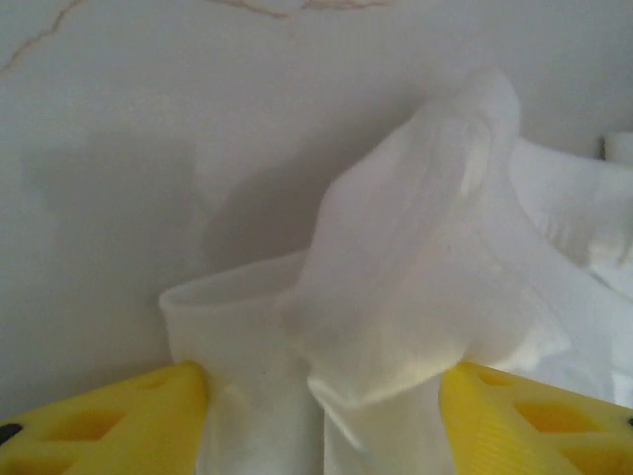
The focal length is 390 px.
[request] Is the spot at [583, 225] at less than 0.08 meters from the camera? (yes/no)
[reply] No
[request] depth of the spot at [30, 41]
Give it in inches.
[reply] 2.9 inches
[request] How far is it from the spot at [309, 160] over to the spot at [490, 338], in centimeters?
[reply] 8.3 centimeters
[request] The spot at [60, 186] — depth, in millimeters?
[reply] 78 millimeters
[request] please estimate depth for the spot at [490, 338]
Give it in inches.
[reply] 5.0 inches
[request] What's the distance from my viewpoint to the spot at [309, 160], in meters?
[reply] 0.100 meters
